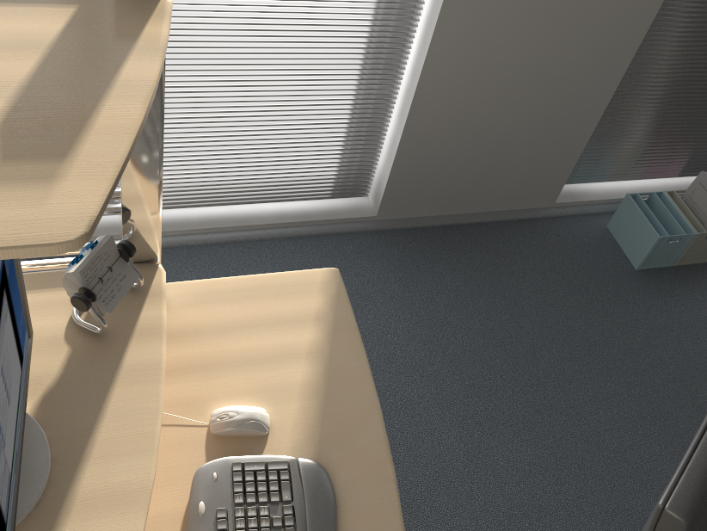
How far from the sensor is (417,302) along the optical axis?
2745 mm

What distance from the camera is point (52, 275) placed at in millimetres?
1419

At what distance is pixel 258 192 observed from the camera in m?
2.74

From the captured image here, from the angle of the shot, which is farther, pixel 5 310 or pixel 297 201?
pixel 297 201

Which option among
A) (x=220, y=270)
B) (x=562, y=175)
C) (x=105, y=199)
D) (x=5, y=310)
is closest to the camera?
(x=105, y=199)

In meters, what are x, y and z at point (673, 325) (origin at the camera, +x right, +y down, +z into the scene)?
(1.21, 0.23, 2.92)

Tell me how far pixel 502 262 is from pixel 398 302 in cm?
50

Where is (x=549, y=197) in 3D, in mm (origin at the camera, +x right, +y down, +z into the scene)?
(806, -281, 3146)

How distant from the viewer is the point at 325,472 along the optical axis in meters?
1.43

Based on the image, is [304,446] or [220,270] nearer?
[304,446]

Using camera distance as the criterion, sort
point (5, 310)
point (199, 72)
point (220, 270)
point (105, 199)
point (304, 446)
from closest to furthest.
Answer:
1. point (105, 199)
2. point (5, 310)
3. point (304, 446)
4. point (199, 72)
5. point (220, 270)

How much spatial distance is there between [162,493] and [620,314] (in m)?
2.07

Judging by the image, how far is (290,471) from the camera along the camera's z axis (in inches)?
56.2

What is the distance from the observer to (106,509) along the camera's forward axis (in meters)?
1.16

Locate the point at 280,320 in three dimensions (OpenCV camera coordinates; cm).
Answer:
(-16, 12, 165)

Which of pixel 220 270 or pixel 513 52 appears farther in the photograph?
pixel 220 270

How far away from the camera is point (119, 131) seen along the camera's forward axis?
33.5 inches

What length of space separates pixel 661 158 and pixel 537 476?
162cm

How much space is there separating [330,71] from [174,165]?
61 centimetres

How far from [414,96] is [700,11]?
109 cm

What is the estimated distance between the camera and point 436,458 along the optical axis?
7.70ft

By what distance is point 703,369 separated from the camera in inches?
110

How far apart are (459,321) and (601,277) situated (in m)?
0.69
